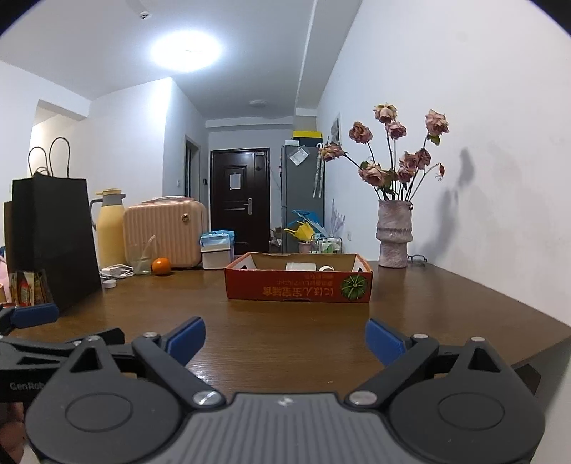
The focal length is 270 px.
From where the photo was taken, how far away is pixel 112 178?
108.53 inches

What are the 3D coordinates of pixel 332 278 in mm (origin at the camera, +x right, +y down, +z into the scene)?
(98, 44, 564)

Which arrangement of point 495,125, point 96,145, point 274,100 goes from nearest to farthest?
point 495,125, point 96,145, point 274,100

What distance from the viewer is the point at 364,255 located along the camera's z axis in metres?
1.89

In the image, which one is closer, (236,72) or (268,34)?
(268,34)

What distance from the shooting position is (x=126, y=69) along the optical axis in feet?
7.03

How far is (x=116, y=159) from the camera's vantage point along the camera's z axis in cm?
272.2

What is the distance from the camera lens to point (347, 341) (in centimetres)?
40.1

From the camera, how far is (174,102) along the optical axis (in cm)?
289.8

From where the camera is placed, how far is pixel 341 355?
0.36m

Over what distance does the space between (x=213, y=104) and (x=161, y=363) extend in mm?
4693

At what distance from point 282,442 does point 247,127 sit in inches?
215.42

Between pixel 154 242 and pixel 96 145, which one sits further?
pixel 96 145

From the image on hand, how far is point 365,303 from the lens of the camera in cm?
56.8

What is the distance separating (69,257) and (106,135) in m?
3.27

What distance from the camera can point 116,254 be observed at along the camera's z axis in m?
0.86

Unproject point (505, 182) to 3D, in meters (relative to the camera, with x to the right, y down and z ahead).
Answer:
(0.605, -0.208, 0.527)

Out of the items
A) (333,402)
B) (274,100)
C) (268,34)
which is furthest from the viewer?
(274,100)

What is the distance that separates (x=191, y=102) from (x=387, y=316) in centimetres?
441.9

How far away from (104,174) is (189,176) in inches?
62.72

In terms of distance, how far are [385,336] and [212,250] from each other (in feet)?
2.68

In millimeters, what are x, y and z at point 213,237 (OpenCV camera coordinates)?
(-247, -67, 868)
